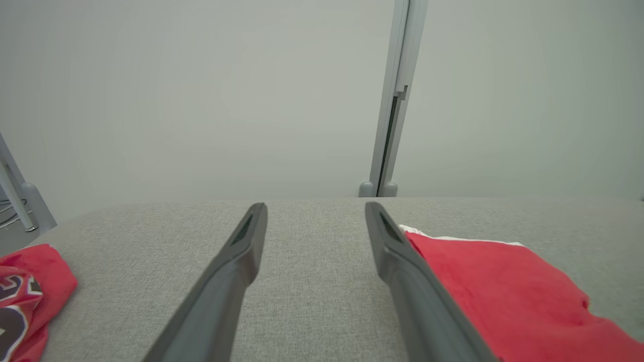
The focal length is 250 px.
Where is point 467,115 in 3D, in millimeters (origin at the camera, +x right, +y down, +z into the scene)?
(382, -202, 645)

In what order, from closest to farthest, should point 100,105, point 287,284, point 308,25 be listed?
1. point 287,284
2. point 308,25
3. point 100,105

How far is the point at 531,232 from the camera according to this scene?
314 millimetres

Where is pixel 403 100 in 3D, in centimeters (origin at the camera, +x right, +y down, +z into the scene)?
(20.4, -23.1, 62.1)

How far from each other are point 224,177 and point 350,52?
1.503 ft

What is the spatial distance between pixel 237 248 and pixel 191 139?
64.9cm

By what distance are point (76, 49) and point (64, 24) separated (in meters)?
0.051

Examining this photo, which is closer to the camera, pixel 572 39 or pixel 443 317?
pixel 443 317

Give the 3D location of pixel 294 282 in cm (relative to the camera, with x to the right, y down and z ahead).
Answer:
(-2.6, 8.5, 23.0)

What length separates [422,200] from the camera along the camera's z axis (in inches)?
15.81

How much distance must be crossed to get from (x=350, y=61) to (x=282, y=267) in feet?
1.670

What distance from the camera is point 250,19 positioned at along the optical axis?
0.516 meters

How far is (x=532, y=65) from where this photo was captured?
0.588 meters

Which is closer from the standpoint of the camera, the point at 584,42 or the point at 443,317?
the point at 443,317

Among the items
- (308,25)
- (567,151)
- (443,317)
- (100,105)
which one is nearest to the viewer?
(443,317)

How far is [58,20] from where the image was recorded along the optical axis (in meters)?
0.478

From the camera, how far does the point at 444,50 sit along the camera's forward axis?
1.857 ft

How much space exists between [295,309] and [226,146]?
0.543 metres

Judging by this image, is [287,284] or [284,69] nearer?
[287,284]

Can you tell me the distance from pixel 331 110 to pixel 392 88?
159 mm

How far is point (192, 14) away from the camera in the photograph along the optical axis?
50.2 centimetres

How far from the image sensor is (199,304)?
61mm

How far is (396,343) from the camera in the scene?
0.179 metres
